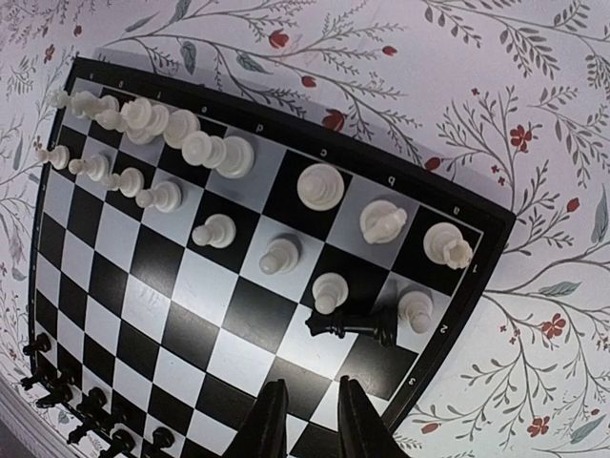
the floral-patterned table cover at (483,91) fingertip range: 15.5 centimetres
three-part end effector move to the white pawn at (219,231): left: 4.0 centimetres, up: 2.5 centimetres and forward: 6.6 centimetres
finger-to-stray black pawn at (41,345) gap: 23.8 centimetres
fingers to the chessboard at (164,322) forward along the gripper's axis: 6.5 centimetres
the chessboard lateral side vs the fingertips: left
